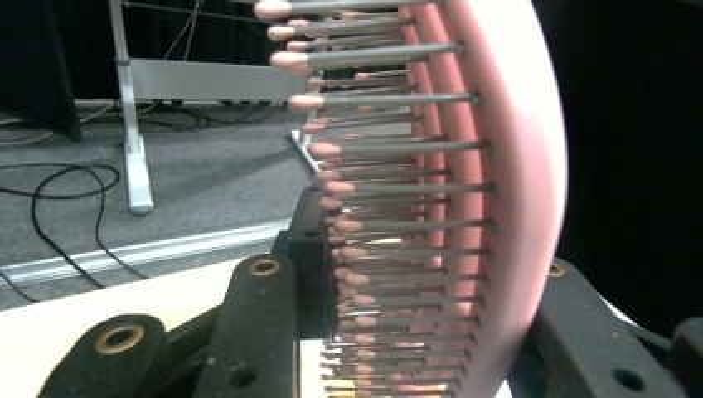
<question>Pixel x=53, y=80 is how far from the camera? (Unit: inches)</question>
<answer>46.6 inches or so.</answer>
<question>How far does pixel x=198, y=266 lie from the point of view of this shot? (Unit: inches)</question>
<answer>44.3 inches or so.</answer>
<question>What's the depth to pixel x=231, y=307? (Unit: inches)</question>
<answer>2.5 inches, roughly.</answer>
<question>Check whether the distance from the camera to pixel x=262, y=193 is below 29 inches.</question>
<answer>No.</answer>
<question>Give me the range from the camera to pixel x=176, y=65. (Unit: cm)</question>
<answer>Pixel x=176, y=65 sits about 134.8 centimetres away.</answer>
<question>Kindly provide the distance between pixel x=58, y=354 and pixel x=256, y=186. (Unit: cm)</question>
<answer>I get 125.1 centimetres.</answer>
